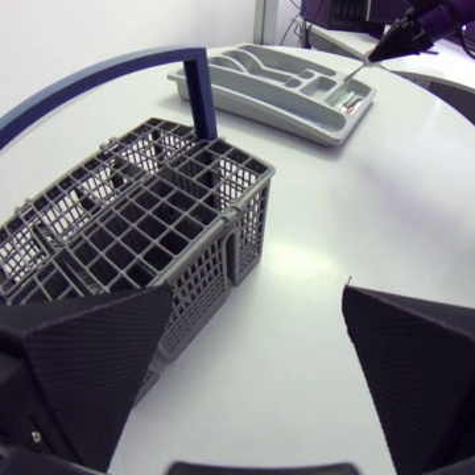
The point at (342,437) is 0.000 metres above the tabletop.
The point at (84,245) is 0.118 metres above the tabletop.
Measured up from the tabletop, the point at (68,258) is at 0.117 metres.
